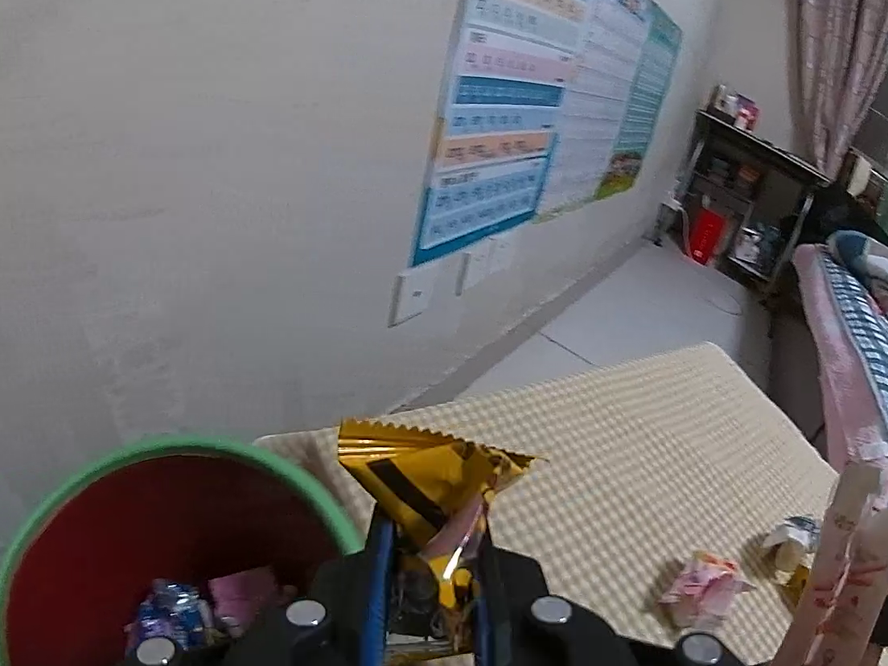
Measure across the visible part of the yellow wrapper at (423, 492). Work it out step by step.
True size ≈ 2.6 cm
Opposite edges: (411, 543), (439, 434)
Size in pixels = sqrt((439 - 411)^2 + (543 - 434)^2) = 113 px
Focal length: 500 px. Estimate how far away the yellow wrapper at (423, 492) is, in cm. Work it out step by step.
Distance from the camera = focal length * true size / size in pixels = 500 * 2.6 / 113 = 11.5 cm
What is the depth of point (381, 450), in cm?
11.0
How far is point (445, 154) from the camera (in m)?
0.616
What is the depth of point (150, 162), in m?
0.314
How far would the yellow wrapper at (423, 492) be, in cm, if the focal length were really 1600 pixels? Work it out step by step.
Distance from the camera = focal length * true size / size in pixels = 1600 * 2.6 / 113 = 36.8 cm
